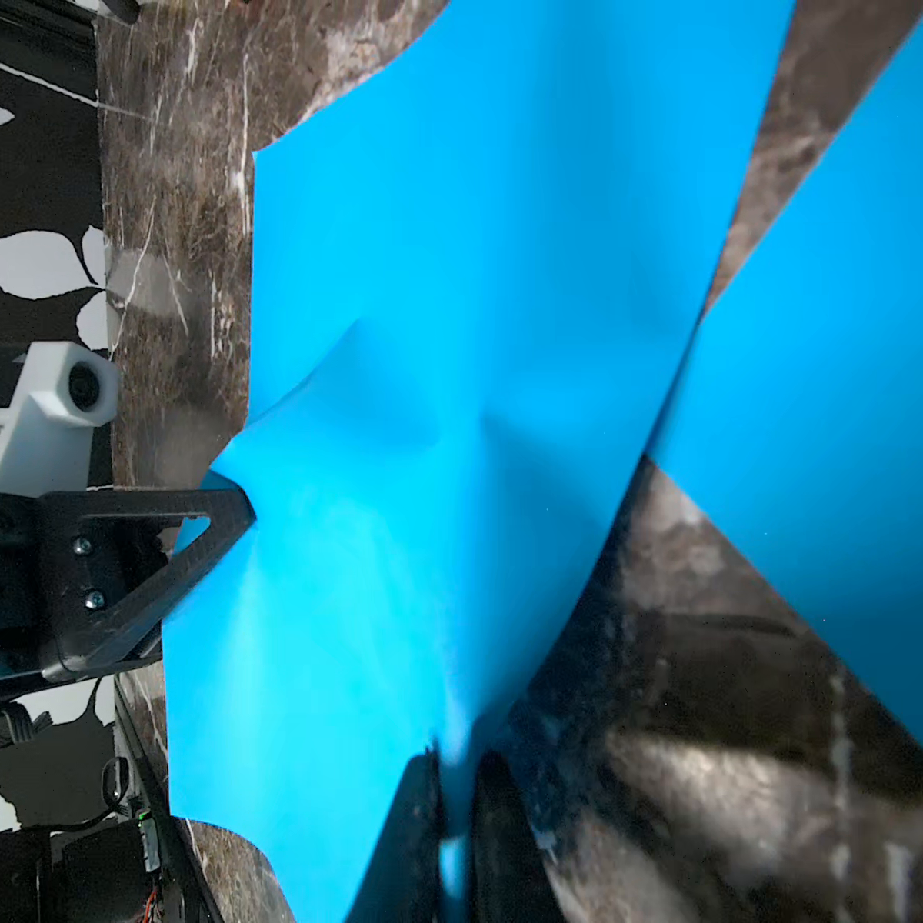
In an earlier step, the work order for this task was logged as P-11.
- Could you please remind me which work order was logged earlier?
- The work order logged earlier was P-11.
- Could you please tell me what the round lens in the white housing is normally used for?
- Capturing images or video
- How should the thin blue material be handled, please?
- Gently, without creasing or tearing it
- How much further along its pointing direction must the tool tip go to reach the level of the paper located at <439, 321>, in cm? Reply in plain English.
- 5 cm along the approach axis.
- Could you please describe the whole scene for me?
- Bright blue, flexible sheet material lies over a brown, marbled surface, and dark gripper fingers at the bottom are pinching part of it. On the left, another black gripper is at the sheet's edge, with a white housing holding a round lens nearby. Cables and a black-and-white leaf pattern are visible along the left side.
